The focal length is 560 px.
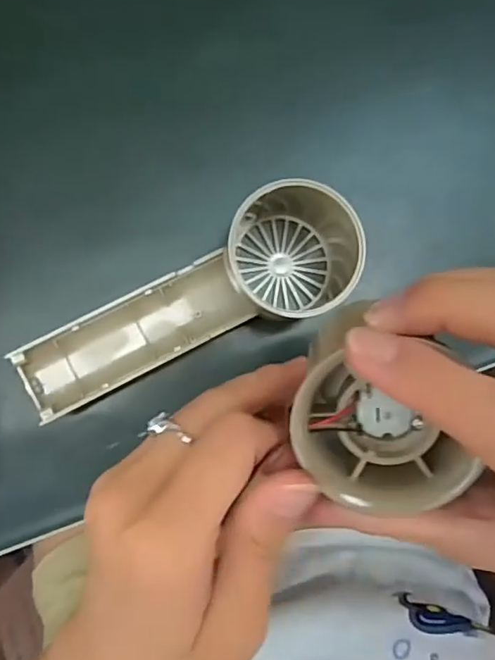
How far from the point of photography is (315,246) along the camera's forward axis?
285 mm

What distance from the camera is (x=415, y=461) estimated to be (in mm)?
171

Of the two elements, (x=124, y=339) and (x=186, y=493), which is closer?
(x=186, y=493)

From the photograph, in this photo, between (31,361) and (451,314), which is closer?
(451,314)

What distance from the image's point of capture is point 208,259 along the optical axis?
0.830 feet

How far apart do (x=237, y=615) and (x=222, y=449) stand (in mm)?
49

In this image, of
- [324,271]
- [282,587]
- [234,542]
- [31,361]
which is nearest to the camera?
[234,542]

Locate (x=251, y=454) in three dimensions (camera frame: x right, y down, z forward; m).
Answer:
(0.001, 0.037, 0.166)

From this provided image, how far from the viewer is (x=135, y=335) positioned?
256 millimetres

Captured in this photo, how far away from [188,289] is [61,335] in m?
0.059

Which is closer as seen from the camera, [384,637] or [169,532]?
[169,532]

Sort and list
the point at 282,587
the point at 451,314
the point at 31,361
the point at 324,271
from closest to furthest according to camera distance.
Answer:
the point at 451,314
the point at 31,361
the point at 324,271
the point at 282,587

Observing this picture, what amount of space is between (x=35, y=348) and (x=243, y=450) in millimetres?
125

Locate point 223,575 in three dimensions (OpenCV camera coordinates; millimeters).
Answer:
(-7, 73, 167)

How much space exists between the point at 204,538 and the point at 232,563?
0.017 metres

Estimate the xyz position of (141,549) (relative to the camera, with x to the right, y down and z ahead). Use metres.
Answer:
(-0.029, 0.060, 0.153)

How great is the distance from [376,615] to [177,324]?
190mm

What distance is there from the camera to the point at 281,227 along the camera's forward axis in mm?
284

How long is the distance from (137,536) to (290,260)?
0.166m

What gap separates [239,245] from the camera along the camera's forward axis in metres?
0.281

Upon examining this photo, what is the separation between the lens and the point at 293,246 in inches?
11.20

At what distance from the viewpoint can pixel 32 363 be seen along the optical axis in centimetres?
24.7

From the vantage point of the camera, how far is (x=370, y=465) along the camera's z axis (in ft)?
0.573
